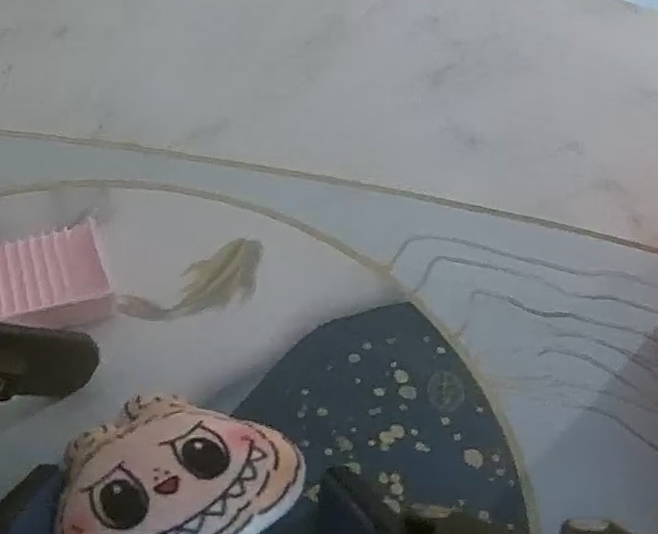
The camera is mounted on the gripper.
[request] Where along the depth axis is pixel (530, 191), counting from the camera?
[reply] 11.0 inches
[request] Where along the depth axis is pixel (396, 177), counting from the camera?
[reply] 10.7 inches
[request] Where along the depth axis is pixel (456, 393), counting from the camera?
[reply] 8.0 inches
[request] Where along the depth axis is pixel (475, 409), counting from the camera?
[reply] 7.8 inches
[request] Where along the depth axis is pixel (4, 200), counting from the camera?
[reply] 9.3 inches
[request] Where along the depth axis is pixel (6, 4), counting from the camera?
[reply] 14.0 inches
